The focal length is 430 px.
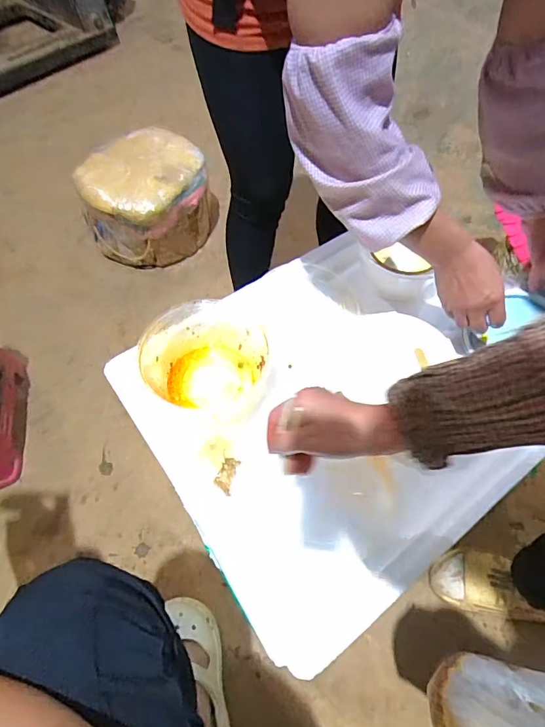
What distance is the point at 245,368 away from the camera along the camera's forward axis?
654mm

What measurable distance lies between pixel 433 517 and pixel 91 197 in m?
1.088

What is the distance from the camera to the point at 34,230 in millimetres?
1350

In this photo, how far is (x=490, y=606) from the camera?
31.74 inches

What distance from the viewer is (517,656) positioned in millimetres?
857

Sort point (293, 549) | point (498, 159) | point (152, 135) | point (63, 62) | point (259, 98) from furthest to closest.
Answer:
point (63, 62) > point (152, 135) > point (259, 98) > point (498, 159) > point (293, 549)

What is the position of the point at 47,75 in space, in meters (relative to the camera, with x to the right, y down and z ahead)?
(-0.852, -1.090, 1.635)

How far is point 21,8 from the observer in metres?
1.763

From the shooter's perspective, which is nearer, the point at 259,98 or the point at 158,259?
the point at 259,98

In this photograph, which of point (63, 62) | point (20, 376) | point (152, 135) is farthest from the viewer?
point (63, 62)

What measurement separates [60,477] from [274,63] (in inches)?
35.63

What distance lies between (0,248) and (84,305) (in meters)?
0.425

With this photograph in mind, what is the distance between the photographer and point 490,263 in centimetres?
52.7

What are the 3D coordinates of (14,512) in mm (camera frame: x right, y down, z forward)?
(-557, 321, 930)

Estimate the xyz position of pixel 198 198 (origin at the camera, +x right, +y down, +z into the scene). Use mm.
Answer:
(-207, -459, 1202)

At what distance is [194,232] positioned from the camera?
1302mm

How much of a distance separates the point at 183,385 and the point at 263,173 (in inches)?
17.92

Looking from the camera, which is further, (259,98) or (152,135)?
(152,135)

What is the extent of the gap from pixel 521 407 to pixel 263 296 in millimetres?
449

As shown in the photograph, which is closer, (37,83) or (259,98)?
(259,98)

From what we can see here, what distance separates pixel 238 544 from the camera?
52.8cm

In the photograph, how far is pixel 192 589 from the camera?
0.853m

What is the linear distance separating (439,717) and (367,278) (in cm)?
59.8
